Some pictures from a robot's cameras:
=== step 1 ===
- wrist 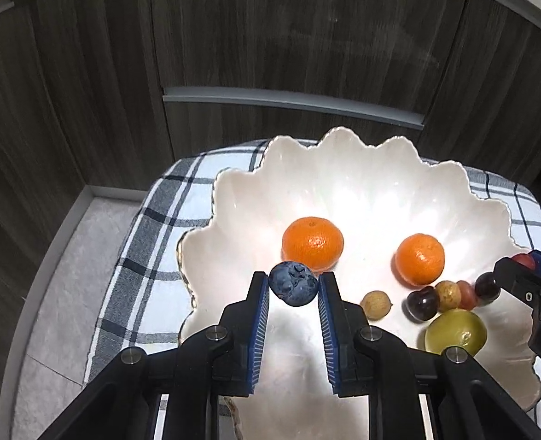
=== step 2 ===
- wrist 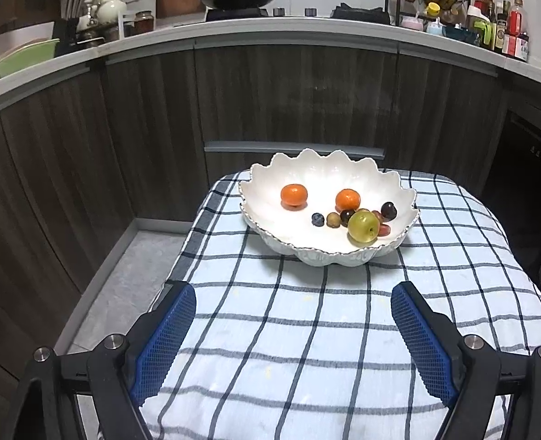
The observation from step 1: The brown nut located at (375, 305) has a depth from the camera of 188 mm.
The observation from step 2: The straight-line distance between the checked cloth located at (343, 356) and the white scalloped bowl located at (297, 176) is 343 mm.
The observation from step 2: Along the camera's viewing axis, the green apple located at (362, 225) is 392 mm out.
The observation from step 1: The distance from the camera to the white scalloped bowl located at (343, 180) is 254 mm.
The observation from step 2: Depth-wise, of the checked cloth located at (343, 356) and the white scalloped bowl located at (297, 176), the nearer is the checked cloth.
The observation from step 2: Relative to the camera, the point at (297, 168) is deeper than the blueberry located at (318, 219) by 86 mm.
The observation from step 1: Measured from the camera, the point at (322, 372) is 174 mm away.
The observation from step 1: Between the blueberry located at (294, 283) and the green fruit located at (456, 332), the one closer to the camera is the blueberry.
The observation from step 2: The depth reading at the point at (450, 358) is 62 mm.
